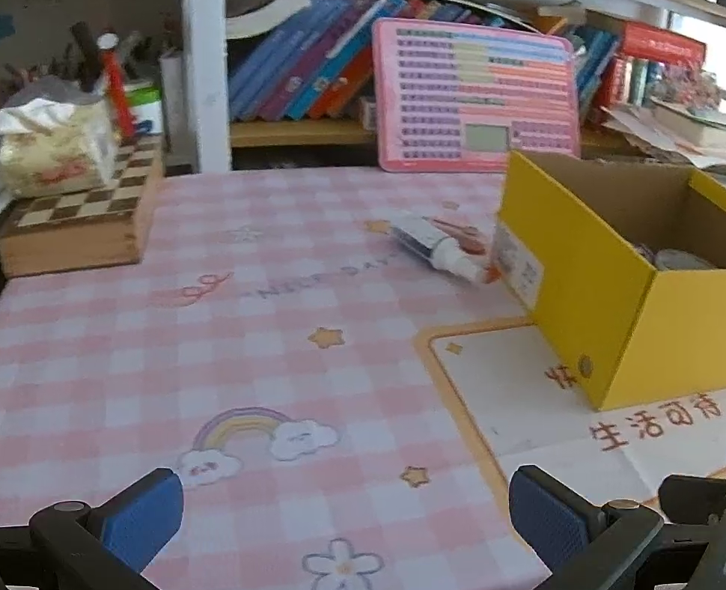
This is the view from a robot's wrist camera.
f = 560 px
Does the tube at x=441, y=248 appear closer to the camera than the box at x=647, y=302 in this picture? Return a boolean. False
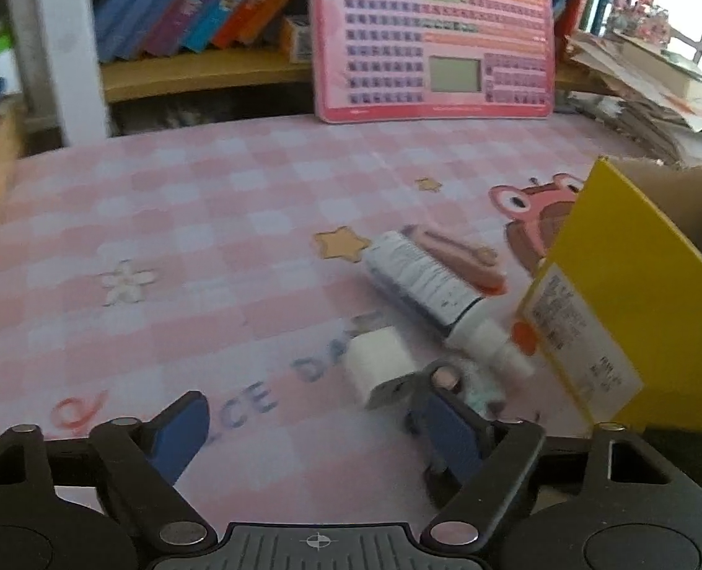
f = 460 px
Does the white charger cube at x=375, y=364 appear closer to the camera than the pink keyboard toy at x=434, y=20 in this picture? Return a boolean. True
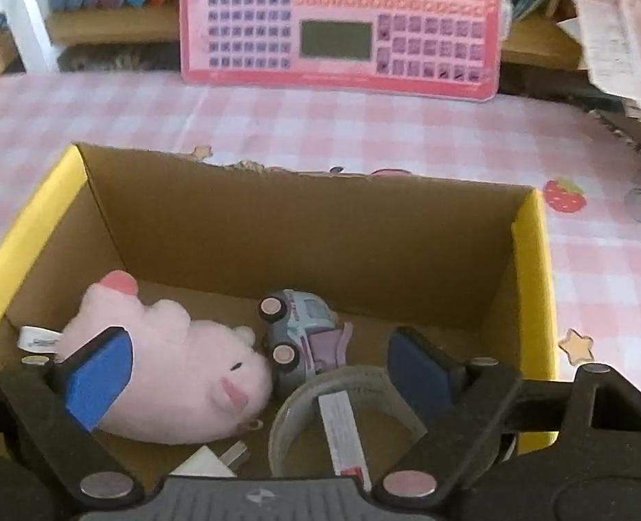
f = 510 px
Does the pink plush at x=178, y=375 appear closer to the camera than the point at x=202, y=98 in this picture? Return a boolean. True
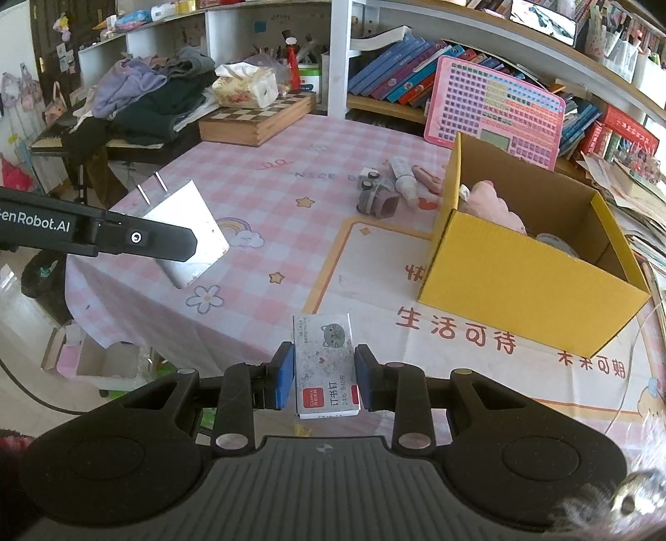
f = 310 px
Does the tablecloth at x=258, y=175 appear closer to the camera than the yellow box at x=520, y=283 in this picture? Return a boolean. False
